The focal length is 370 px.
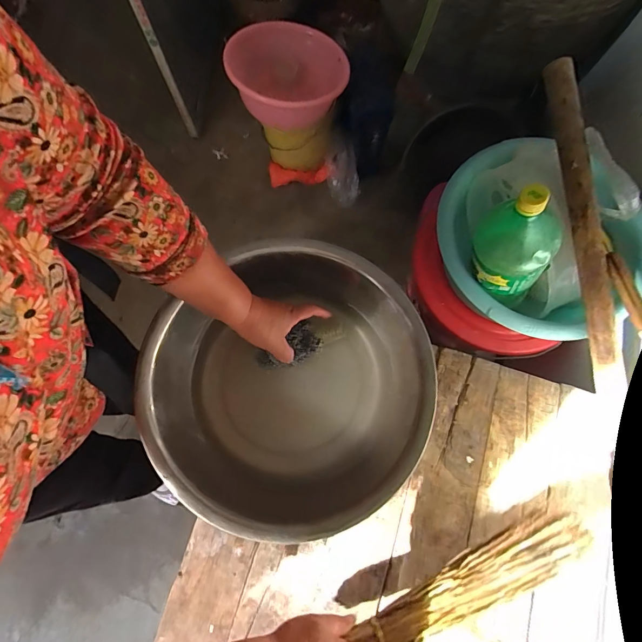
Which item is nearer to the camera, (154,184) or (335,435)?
(154,184)

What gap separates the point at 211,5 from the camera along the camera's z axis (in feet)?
4.593

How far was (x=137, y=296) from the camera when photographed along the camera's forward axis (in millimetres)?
1174

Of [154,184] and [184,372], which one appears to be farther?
[184,372]

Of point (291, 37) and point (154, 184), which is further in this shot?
point (291, 37)

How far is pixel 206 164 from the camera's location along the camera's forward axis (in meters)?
1.550

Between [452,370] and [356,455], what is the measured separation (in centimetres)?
20.4

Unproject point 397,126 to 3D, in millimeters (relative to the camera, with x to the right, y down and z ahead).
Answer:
(261, -662, 1272)

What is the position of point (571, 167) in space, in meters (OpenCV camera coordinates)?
(0.358, -0.219, 0.533)

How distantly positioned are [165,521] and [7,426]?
3.663ft

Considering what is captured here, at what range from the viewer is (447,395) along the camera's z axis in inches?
22.71

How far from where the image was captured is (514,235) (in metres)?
0.475

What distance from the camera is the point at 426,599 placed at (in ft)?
1.450

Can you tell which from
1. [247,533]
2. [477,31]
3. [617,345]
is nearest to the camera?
[247,533]

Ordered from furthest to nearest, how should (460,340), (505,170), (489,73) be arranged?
(489,73)
(460,340)
(505,170)

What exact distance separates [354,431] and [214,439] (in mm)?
204

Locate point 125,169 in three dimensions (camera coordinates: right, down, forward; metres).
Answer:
(-0.171, -0.133, 0.326)

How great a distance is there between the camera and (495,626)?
0.493 meters

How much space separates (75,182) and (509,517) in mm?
634

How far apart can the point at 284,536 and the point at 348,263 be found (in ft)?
1.171

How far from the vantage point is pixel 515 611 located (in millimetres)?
497

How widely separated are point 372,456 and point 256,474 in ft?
0.527

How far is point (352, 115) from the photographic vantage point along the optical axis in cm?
118.8
